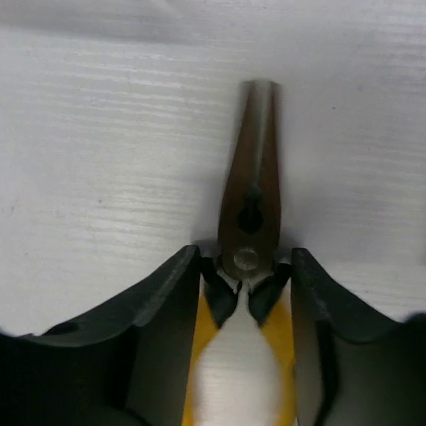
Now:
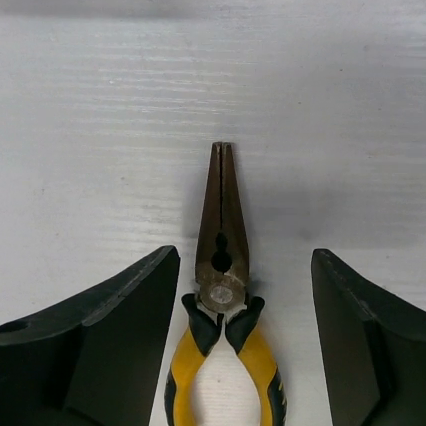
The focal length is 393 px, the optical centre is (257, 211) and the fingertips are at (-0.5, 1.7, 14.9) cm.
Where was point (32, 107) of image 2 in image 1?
[5, 122]
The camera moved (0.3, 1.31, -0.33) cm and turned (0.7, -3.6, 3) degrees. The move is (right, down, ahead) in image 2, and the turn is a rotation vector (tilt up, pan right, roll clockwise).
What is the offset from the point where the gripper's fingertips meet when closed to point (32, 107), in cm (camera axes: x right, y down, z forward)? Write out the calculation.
Same point in image 1: (5, 122)
Lens distortion: small
With the camera's turn undone = (5, 122) rotated by (-0.7, 3.6, -3) degrees = (35, 142)
Parallax in y = 142 - 107 = 35 px
Pixels from centre = 142 - 211 = -69 px
Depth = (focal length · move down - pixels from centre · move ahead) / parallax = (393 · 1.31 - (-69) · (-0.33)) / 35 = (514.83 - 22.77) / 35 = 492.06 / 35 = 14.1 cm
Right of the camera = (x - centre x) · depth / focal length = (32 - 257) · 14.1 / 393 = -8.1 cm
Down from the camera = (y - centre y) · depth / focal length = (107 - 211) · 14.1 / 393 = -3.7 cm
Offset = (right, down, depth) - fingertips = (-8.1, -3.7, 14.1) - (-0.5, 1.7, 14.9) = (-7.6, -5.4, -0.8) cm
Between the fingers? no
